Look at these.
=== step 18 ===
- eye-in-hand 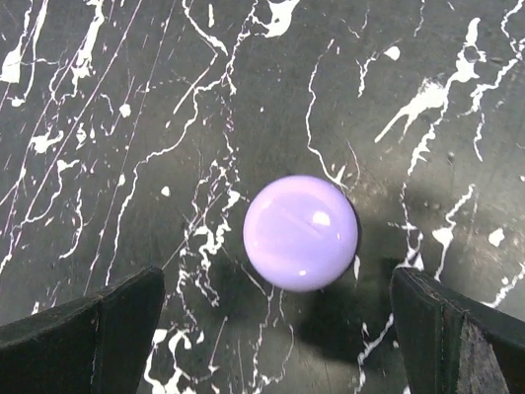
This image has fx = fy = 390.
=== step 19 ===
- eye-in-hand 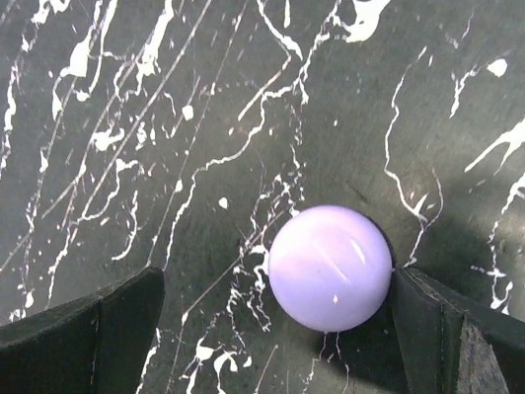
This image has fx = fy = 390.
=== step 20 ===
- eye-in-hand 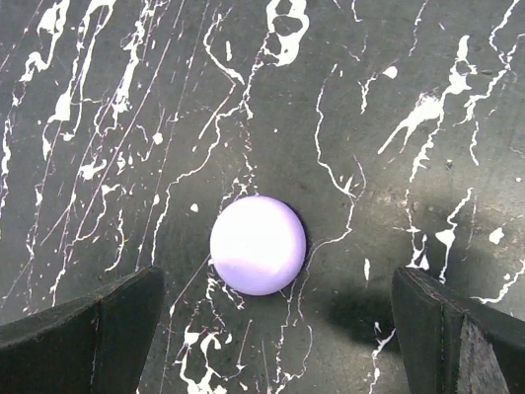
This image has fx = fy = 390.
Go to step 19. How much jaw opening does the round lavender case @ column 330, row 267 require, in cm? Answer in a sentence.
It's about 4.9 centimetres across.
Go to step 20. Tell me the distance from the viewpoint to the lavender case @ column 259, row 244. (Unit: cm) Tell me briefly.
18.6 centimetres.
